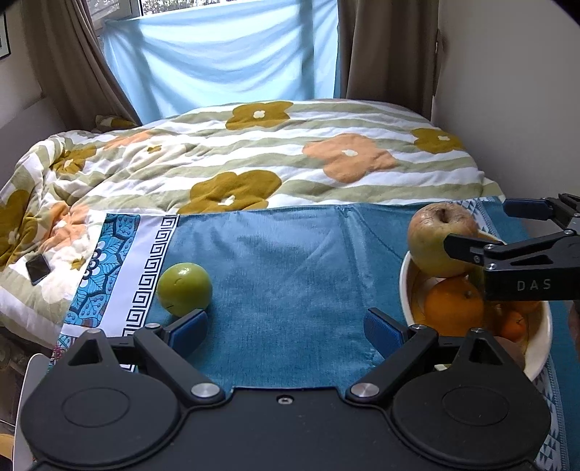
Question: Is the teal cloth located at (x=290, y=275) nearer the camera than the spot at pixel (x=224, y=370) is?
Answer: no

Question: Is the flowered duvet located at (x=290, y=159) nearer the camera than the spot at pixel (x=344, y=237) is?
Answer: no

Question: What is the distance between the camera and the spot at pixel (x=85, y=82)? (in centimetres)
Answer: approximately 102.7 cm

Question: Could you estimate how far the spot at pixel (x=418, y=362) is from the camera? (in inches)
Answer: approximately 2.9 in

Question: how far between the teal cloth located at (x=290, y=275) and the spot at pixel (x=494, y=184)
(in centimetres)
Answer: approximately 76.8 cm

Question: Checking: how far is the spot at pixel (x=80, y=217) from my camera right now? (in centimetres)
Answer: approximately 72.3 cm

